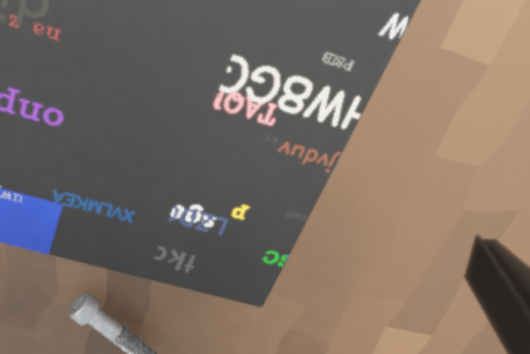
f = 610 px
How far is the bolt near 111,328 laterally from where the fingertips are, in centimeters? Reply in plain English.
Measured left/right from the fingertips, the bolt near 111,328 sits 3.9 cm to the left.
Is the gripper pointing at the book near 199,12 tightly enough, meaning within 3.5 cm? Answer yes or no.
yes
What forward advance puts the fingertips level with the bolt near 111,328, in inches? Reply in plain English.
The forward distance from the fingertips along the approach axis to the bolt near 111,328 is 4.2 in.
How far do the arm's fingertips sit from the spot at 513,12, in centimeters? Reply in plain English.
Straight-line range from the fingertips to the spot at 513,12: 16.1 cm.
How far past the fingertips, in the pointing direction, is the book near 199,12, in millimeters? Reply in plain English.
The book near 199,12 lies ahead of the gripper tips, along the gripper axis, by 96 mm.
